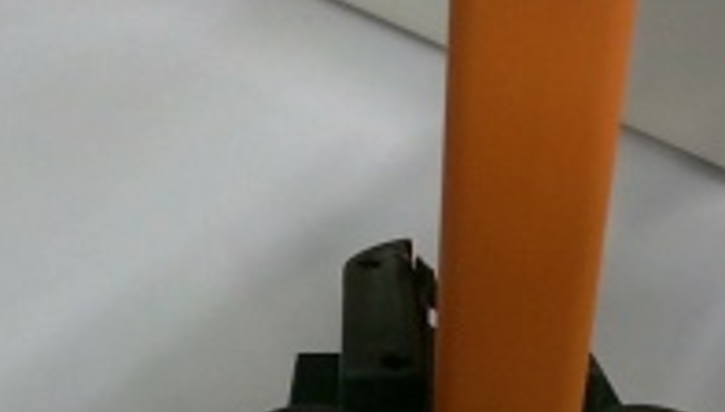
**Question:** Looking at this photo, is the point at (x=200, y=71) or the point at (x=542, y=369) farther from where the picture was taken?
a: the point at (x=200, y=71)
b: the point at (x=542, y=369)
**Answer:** a

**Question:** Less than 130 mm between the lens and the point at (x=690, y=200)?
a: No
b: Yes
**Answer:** a

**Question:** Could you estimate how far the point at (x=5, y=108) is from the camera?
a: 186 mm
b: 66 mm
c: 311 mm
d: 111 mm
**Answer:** c

